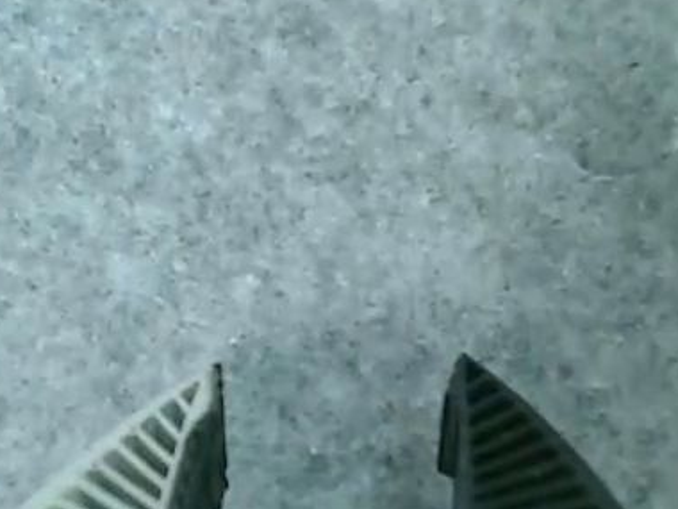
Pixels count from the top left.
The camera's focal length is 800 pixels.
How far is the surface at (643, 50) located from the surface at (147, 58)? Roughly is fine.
about 8 cm
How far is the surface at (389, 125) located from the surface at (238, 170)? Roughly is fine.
about 3 cm
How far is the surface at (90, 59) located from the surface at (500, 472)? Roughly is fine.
about 9 cm
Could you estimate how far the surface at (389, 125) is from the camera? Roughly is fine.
about 14 cm
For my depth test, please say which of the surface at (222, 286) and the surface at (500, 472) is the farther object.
the surface at (222, 286)
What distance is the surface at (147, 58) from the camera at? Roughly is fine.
about 13 cm
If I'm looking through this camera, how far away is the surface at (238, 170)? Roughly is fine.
about 13 cm
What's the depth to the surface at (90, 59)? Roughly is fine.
about 13 cm
